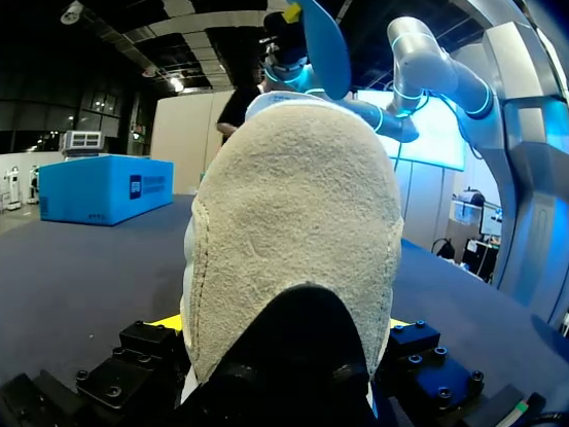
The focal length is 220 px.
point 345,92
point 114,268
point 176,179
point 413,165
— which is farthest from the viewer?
point 176,179

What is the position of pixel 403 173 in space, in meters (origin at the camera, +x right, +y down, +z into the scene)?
(1.359, -0.480, 2.196)

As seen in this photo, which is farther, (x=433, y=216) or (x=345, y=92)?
(x=433, y=216)

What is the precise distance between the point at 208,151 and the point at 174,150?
459 millimetres

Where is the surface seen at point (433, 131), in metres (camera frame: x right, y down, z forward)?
(1.299, -0.748, 1.480)

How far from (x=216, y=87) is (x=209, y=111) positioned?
3.10 meters

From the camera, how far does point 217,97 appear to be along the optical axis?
218.4 cm

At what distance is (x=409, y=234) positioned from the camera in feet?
7.51

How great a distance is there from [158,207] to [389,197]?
0.65 metres

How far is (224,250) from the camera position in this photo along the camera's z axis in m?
0.05

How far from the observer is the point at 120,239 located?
10.85 inches

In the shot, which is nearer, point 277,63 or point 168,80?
point 277,63

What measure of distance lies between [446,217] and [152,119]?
638.1 centimetres

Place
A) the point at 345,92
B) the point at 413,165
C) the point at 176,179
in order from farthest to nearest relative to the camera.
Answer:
the point at 176,179 > the point at 413,165 > the point at 345,92

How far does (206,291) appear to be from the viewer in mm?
53

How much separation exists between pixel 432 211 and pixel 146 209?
2.73 metres

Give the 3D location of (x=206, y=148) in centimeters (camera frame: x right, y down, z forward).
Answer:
(-87.1, -74.0, 226.5)

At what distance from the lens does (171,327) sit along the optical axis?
0.239 feet

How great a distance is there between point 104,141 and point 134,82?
67.87 inches

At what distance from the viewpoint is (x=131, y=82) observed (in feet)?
12.67

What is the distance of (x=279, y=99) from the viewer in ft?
0.51

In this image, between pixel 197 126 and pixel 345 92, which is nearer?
pixel 345 92

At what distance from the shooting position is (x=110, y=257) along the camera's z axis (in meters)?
0.21
